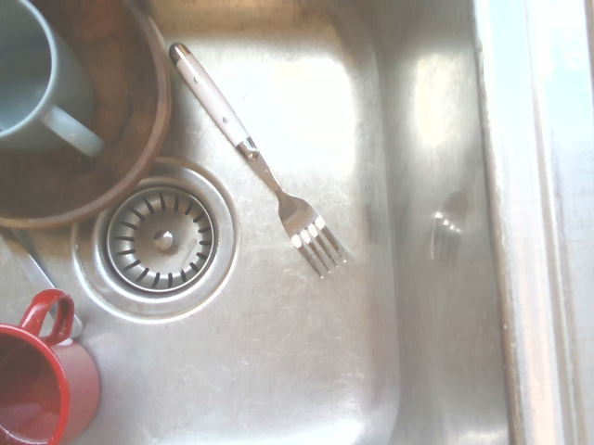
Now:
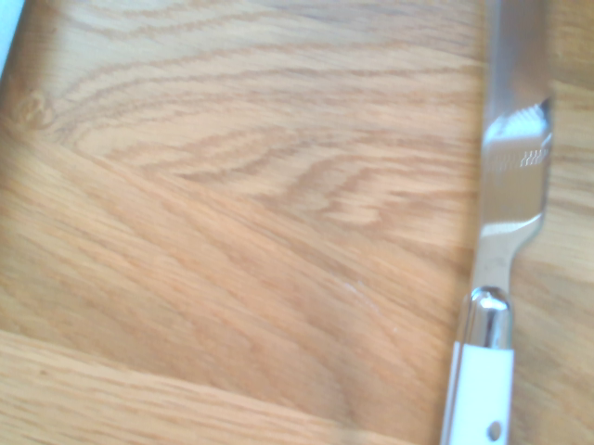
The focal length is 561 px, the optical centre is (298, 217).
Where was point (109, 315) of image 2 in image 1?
out of view
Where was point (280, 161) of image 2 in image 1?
out of view
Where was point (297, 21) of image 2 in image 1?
out of view
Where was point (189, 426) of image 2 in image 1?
out of view
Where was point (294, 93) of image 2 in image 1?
out of view
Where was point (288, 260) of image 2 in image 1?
out of view
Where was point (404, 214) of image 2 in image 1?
out of view
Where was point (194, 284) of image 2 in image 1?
out of view
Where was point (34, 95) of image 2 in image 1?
out of view
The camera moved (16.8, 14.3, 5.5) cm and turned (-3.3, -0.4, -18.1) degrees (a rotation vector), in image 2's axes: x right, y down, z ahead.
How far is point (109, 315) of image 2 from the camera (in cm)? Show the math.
Match in image 1: out of view, so can't triangulate
Depth ≈ 14.7 cm
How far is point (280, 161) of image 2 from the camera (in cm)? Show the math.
Match in image 1: out of view, so can't triangulate
Depth ≈ 14.7 cm
